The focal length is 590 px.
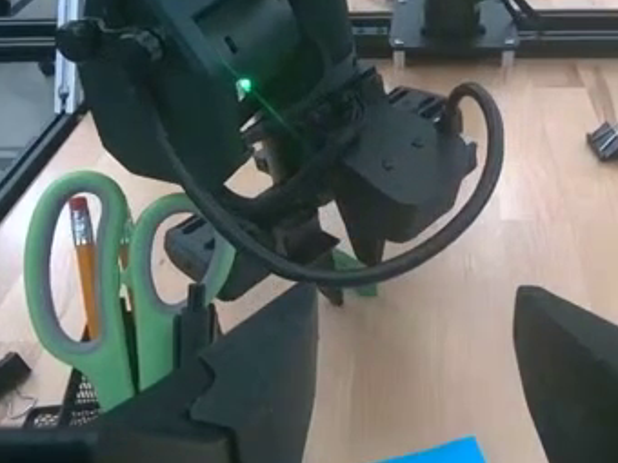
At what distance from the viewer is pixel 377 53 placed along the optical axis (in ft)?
1.994

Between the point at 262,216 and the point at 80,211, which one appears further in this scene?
the point at 262,216

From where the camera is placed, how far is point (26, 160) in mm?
529

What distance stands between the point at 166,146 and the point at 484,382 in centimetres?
21.1

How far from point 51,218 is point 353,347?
183 millimetres

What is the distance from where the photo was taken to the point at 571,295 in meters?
0.351

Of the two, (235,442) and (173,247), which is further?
(173,247)

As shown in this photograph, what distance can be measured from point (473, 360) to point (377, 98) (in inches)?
6.14

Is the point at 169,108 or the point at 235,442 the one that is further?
the point at 169,108

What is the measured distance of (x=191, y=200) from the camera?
0.741ft

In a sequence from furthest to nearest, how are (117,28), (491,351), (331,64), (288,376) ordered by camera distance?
(491,351) > (331,64) > (117,28) > (288,376)

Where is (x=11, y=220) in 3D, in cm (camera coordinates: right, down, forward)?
(-22.7, -0.8, 47.0)

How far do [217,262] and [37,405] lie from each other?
172 mm

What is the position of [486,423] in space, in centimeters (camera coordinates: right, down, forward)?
(9.2, 10.0, 29.7)

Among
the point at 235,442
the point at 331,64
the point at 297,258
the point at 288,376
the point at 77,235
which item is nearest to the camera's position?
the point at 235,442

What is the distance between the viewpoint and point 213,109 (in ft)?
0.676

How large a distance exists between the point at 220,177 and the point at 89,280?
0.215 ft

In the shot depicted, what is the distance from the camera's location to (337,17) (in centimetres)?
26.0

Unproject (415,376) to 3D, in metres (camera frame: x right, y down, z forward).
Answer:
(0.060, 0.081, 0.323)

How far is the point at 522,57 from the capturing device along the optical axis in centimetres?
58.0

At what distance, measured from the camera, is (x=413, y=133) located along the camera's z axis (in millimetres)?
278

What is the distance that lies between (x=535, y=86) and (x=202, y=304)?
1.428 feet

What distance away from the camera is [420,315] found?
355 mm
